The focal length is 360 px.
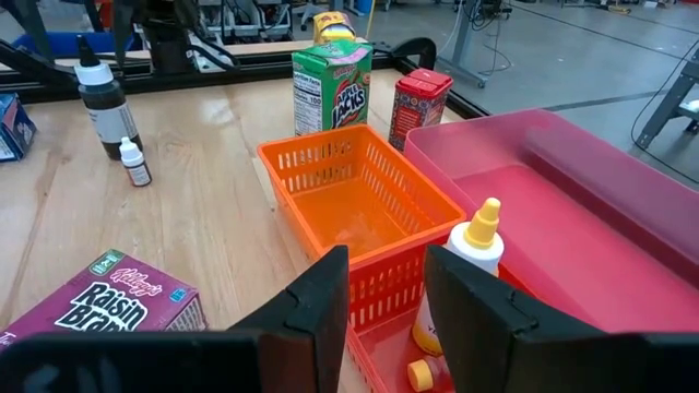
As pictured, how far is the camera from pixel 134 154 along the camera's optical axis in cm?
32.6

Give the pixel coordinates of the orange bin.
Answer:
(350, 202)

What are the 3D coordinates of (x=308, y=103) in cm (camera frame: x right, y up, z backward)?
(-3.9, 8.8, -32.6)

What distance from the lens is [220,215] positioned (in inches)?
12.57

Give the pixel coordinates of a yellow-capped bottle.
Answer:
[472, 257]

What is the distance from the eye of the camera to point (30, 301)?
24.0cm

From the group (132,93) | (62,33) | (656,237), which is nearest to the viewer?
(656,237)

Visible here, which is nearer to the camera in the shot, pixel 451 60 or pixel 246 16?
pixel 246 16

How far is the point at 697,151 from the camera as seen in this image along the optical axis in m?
2.189

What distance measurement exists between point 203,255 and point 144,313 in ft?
0.297

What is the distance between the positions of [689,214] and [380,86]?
0.415m

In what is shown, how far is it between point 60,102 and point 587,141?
2.066 feet

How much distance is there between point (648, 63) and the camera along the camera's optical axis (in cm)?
343.4

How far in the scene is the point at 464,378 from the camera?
0.254ft

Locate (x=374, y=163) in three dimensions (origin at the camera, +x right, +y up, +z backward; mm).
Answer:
(22, 34, -343)

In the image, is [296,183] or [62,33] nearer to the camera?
[296,183]

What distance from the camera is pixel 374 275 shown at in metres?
0.222

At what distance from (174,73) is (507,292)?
55.6cm

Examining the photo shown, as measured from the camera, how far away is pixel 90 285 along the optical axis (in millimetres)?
204
